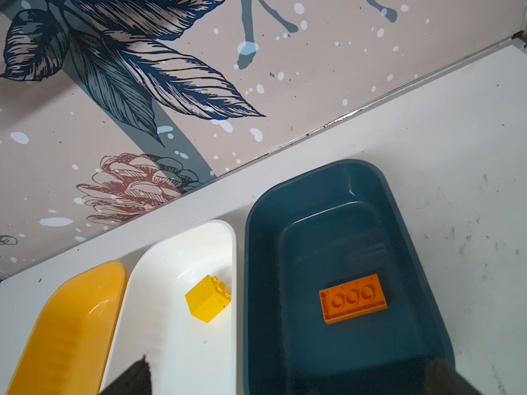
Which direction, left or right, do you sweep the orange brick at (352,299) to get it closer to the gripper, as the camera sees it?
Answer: Left.
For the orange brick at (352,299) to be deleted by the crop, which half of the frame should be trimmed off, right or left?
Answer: Right.
